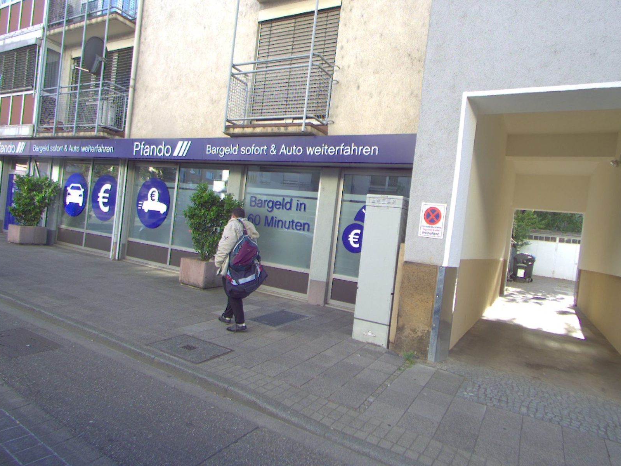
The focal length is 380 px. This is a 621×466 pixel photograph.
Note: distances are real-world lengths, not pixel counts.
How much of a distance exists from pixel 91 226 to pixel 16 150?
373cm

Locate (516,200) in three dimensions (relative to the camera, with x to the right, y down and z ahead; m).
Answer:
(7.27, -1.09, 13.14)

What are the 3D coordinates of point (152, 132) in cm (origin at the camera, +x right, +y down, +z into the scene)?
(-379, -232, 952)

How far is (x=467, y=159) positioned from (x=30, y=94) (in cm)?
1248

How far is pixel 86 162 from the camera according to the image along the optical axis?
11806mm

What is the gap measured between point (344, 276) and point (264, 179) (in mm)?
3085

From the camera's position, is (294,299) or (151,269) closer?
(294,299)

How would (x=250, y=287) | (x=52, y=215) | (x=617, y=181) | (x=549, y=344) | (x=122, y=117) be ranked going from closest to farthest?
(x=250, y=287)
(x=549, y=344)
(x=617, y=181)
(x=122, y=117)
(x=52, y=215)

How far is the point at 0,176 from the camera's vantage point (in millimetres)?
13292

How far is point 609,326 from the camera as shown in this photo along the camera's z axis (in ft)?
23.5

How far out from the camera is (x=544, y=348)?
5.81m

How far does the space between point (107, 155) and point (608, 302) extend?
38.1 ft

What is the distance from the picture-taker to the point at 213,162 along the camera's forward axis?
8.13 metres

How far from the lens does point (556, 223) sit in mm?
30695

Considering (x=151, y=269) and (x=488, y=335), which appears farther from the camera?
(x=151, y=269)

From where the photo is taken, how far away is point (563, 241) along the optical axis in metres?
30.2

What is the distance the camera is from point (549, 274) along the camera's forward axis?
25306 millimetres

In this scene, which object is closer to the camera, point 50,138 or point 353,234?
point 353,234

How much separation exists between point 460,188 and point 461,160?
318 mm

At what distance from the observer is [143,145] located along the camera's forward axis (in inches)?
351

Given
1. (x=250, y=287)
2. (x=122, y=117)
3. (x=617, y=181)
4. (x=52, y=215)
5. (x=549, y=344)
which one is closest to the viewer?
(x=250, y=287)

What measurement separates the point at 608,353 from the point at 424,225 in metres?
4.05

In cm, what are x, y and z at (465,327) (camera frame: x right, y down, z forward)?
(251, 147, 604)
